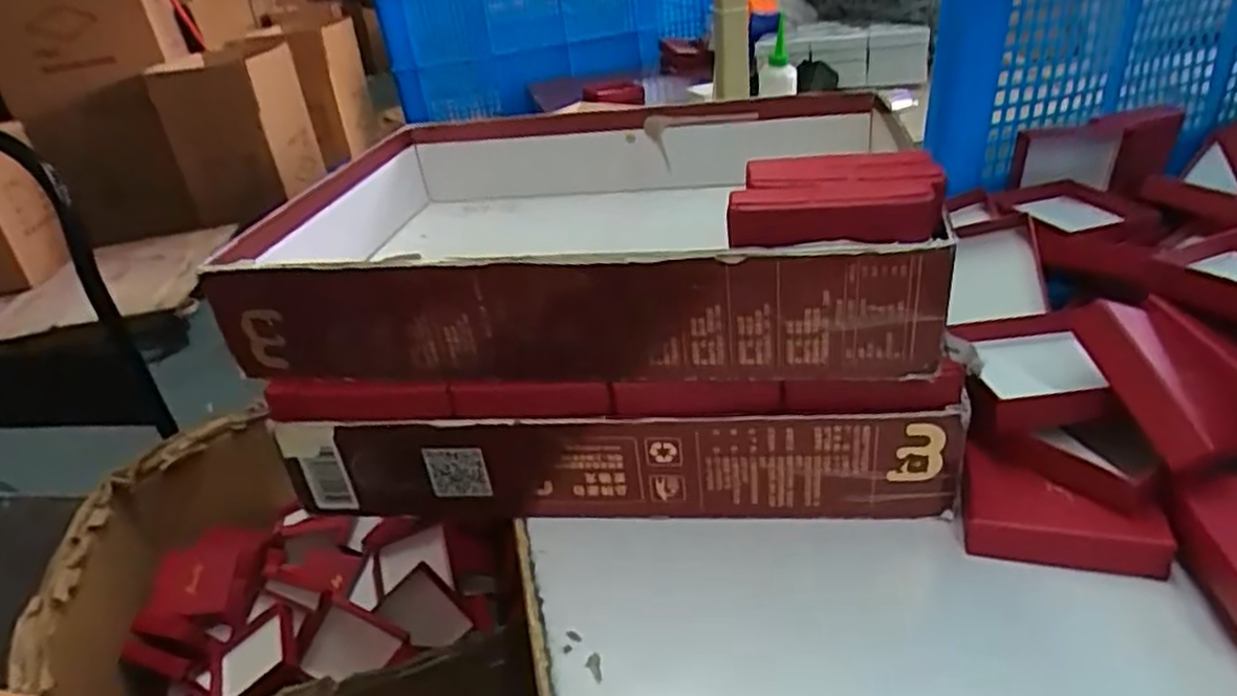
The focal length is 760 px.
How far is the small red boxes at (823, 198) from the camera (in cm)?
36.3
